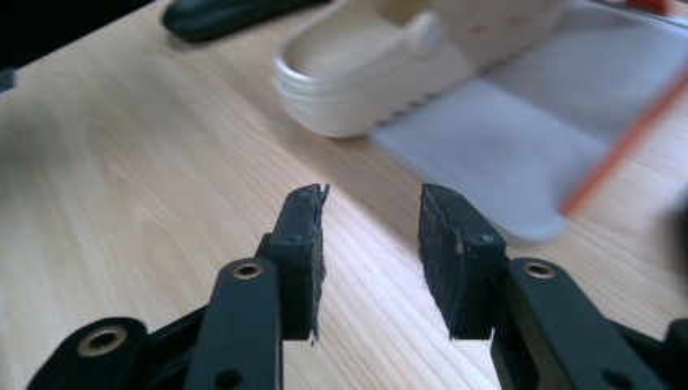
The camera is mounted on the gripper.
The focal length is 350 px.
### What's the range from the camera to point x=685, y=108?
25.0 cm

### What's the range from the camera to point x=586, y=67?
27.7 cm

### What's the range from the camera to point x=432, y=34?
24.0 cm

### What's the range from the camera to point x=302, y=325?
7.3 cm

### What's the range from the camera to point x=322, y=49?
26.6 cm

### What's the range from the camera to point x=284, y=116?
30.3 cm

